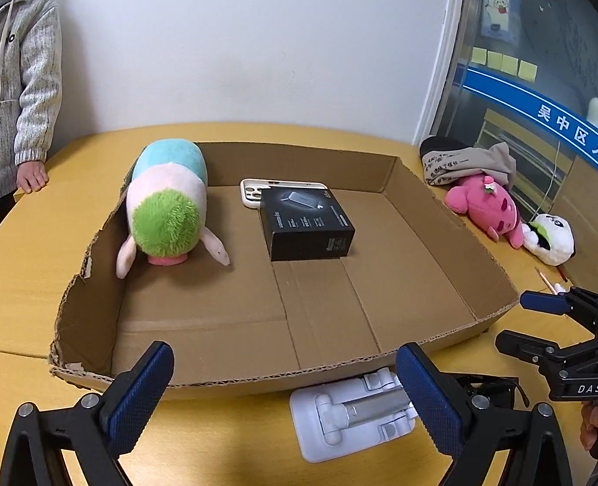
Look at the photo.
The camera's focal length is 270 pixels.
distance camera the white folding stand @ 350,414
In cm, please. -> 17.6 centimeters
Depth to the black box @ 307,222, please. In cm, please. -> 31.8 centimeters
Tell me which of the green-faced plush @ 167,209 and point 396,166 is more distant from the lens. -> point 396,166
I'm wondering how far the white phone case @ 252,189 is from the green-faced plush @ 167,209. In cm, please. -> 21.2 centimeters
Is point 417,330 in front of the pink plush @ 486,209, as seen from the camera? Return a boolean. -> true
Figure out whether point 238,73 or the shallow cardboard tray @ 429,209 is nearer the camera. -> the shallow cardboard tray @ 429,209
